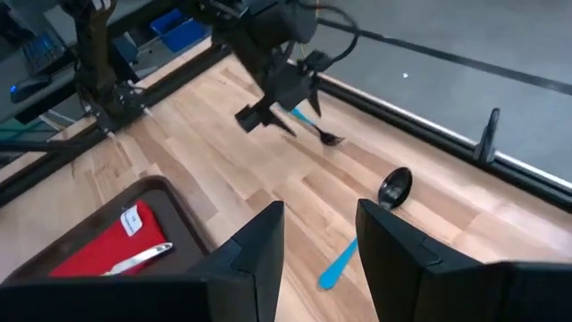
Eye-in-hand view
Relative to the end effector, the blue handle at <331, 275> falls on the right.
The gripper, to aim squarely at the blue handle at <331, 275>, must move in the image down.
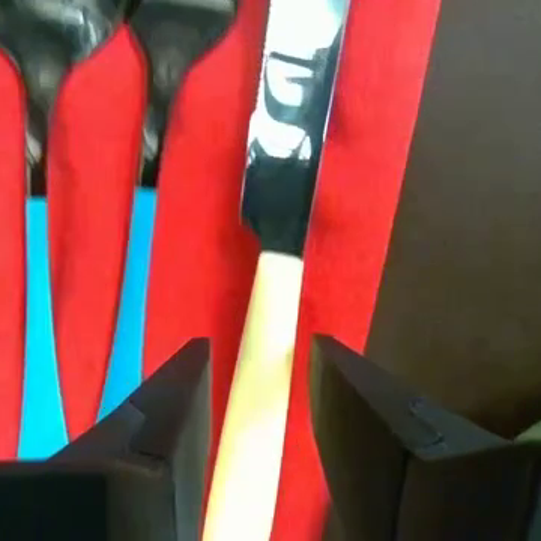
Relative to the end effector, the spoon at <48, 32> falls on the left.
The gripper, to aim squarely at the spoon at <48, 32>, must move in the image up.
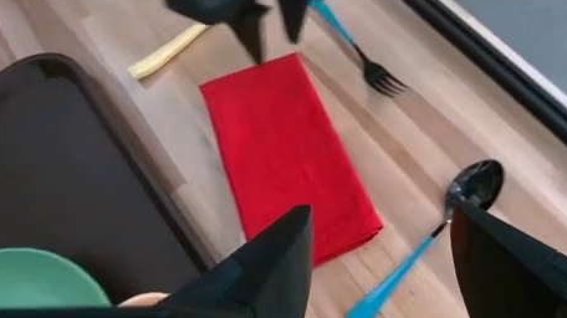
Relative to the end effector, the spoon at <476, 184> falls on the right.
